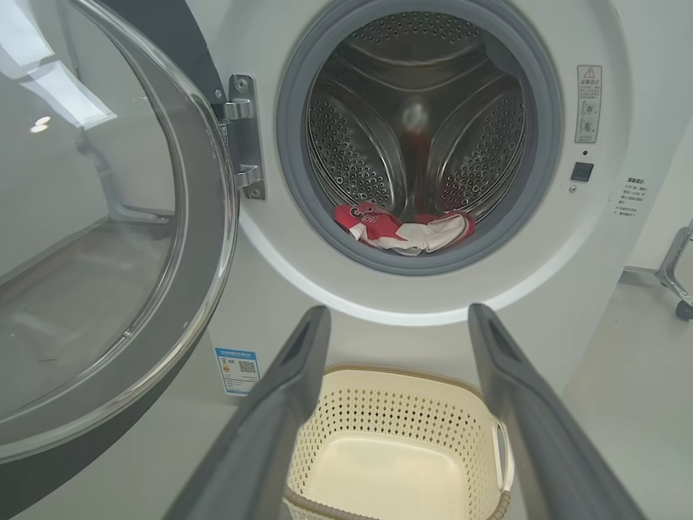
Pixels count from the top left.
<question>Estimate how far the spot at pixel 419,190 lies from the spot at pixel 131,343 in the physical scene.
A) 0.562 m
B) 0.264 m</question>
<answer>A)</answer>
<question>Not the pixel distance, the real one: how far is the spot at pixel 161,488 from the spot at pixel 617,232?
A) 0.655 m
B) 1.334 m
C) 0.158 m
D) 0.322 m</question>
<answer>A)</answer>
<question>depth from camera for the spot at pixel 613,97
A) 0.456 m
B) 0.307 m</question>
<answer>B)</answer>
